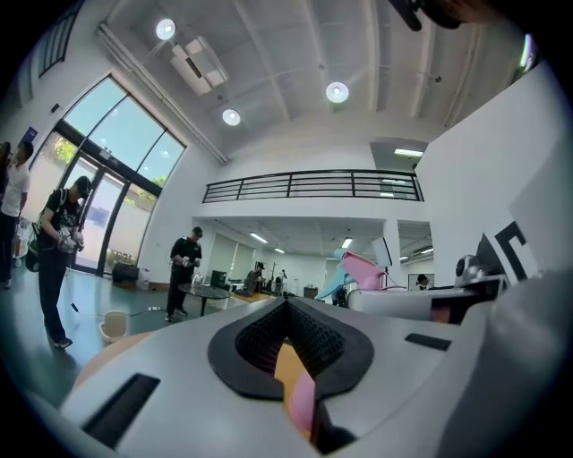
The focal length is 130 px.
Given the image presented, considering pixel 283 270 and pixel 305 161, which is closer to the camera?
pixel 305 161

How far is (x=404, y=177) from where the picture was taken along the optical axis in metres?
2.080

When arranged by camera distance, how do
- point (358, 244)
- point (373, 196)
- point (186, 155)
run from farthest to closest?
1. point (358, 244)
2. point (186, 155)
3. point (373, 196)

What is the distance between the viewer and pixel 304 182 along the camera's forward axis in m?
2.568

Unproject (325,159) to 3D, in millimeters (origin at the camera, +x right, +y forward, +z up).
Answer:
(853, 2632, 1559)

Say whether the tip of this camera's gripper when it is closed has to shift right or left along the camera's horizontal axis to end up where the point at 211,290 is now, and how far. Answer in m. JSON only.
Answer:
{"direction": "left", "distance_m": 0.990}

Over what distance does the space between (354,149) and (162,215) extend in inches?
177.00

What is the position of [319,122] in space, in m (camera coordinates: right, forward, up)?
(0.836, 2.772, 2.754)

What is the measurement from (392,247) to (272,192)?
2.319 metres

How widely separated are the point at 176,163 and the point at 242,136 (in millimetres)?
2040

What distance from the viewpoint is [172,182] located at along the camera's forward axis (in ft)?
8.282

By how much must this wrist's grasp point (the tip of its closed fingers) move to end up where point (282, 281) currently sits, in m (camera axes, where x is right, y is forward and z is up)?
(-0.133, 5.089, -1.906)

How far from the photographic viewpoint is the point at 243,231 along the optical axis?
4373mm

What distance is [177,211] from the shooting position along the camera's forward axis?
272.6 cm

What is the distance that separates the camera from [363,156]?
240.2cm

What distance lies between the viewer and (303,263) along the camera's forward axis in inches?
203.16

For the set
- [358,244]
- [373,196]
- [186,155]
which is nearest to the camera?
[373,196]

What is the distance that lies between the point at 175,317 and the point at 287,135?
4417 millimetres

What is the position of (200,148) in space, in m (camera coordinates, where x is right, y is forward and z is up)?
(-2.360, 3.024, 2.310)

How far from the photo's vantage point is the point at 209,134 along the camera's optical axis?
296.2 cm

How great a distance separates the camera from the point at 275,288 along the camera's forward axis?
16.930 feet

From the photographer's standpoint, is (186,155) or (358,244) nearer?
(186,155)

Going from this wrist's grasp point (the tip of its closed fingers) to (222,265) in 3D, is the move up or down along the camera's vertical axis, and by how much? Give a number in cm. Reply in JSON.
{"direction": "down", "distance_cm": 104.9}

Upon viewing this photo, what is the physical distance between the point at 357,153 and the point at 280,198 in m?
1.952

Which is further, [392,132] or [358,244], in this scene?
[358,244]

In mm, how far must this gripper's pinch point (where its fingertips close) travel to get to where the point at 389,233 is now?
2227

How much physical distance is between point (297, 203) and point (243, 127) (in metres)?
3.012
